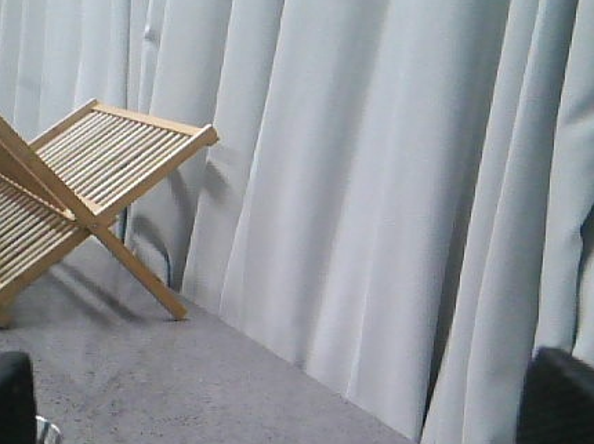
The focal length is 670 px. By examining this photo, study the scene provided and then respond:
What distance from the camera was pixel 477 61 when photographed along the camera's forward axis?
676 millimetres

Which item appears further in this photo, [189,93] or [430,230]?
[189,93]

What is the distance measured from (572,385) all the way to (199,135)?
2.734ft

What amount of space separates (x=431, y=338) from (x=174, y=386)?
0.278 metres

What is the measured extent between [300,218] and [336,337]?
15.2 centimetres

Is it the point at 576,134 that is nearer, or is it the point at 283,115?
the point at 576,134

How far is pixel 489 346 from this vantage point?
623mm

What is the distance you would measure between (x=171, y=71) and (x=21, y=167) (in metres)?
0.333

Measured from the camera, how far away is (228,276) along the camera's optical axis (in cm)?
95.6

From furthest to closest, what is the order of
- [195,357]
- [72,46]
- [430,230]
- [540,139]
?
[72,46], [195,357], [430,230], [540,139]

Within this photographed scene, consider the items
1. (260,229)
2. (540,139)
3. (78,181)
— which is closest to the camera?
(540,139)

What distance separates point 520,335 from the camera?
0.618m

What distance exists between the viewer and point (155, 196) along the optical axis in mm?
1100

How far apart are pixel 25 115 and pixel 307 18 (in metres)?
0.998

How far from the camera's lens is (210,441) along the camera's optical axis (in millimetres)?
630

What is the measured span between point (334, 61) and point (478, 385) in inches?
16.07

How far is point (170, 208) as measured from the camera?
1.083 metres

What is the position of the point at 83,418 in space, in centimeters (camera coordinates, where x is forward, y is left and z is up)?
(63.3, 19.9, -18.3)

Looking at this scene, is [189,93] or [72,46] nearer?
[189,93]

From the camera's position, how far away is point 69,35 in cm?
138.9

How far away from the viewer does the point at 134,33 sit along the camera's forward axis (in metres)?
1.180

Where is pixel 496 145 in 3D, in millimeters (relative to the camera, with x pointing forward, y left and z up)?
(622, -183, 70)

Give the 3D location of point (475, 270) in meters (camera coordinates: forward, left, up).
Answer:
(0.639, -0.168, -0.046)
